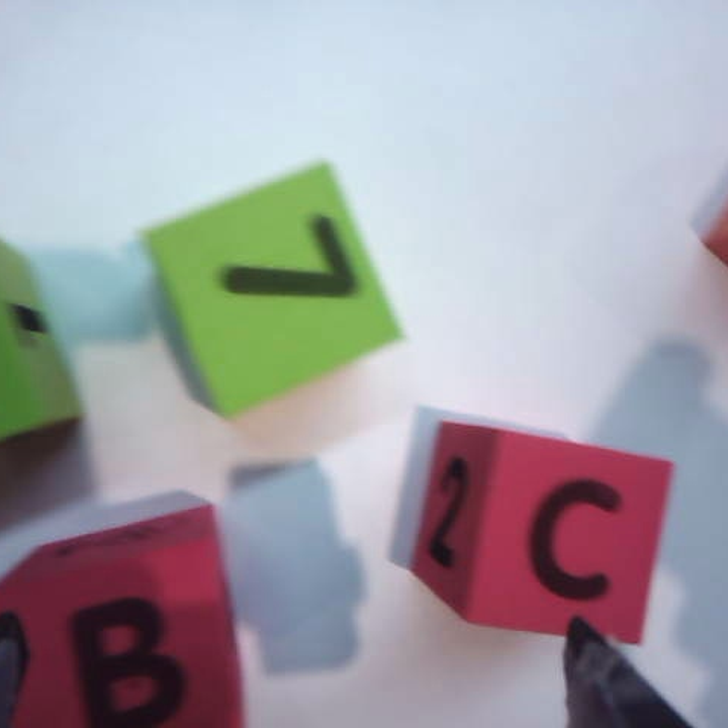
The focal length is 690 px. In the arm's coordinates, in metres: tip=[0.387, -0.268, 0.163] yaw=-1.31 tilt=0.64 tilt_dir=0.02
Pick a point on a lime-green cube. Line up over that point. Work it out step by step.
Lime-green cube: at (273, 288)
Where the gripper would land: (259, 531)
Error right in the picture ≈ -0.001 m
Error up in the picture ≈ 0.065 m
Picture right, in the arm's axes = (cos(yaw), sin(yaw)) = (cos(-1.31), sin(-1.31)) = (0.258, -0.966)
Picture up, in the arm's axes = (-sin(yaw), cos(yaw)) = (0.966, 0.258)
Move = error right * picture right + error up * picture up = -0.001 * (0.258, -0.966) + 0.065 * (0.966, 0.258) = (0.063, 0.018) m
Target = tip + move = (0.387, -0.268) + (0.063, 0.018) = (0.450, -0.250) m
Distance to move = sqrt(0.063^2 + 0.018^2) = 0.066 m
Already lined up (within 0.02 m)? 0.066 >= 0.02, so no
